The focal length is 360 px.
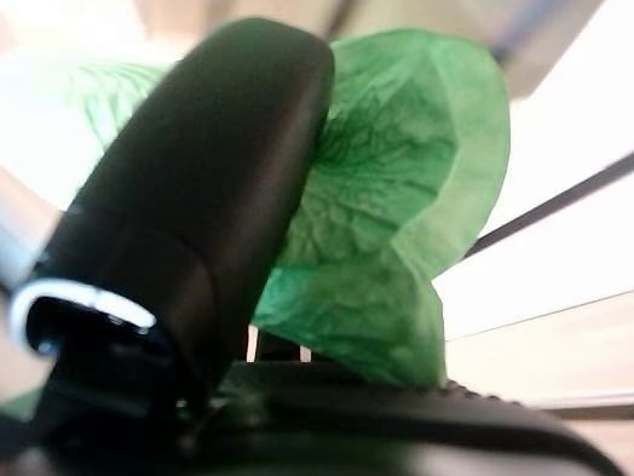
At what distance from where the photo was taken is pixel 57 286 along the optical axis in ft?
0.149

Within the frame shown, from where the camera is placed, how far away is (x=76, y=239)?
0.048 metres

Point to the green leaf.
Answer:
[390, 207]

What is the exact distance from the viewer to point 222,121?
61 millimetres

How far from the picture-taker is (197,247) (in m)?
0.052

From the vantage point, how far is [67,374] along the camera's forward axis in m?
0.048

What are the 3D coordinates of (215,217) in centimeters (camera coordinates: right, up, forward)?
(-1.5, 0.3, 5.5)

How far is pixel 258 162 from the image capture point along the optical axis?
0.062 meters

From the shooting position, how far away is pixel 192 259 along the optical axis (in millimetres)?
51

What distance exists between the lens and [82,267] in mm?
46

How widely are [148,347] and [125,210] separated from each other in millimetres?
20

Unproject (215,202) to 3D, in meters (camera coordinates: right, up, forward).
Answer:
(-0.016, 0.005, 0.055)
